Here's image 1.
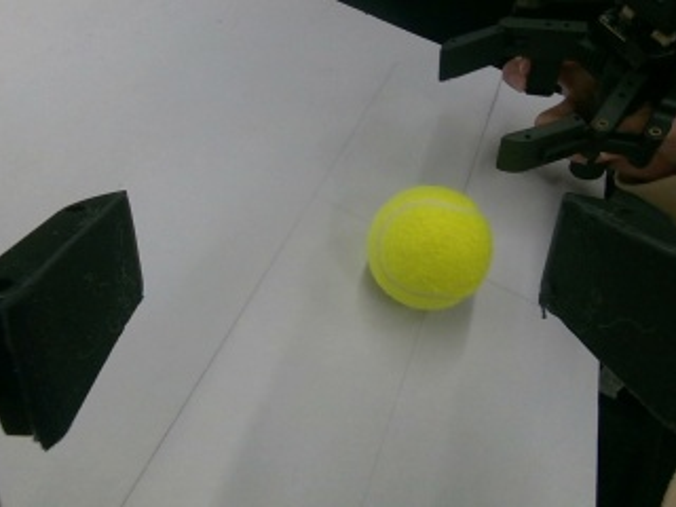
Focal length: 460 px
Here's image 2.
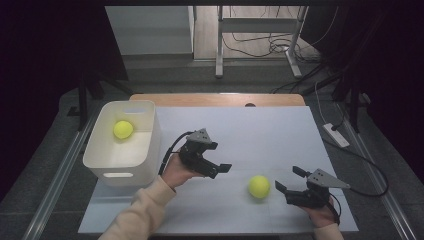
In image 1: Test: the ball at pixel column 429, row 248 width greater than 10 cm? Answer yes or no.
no

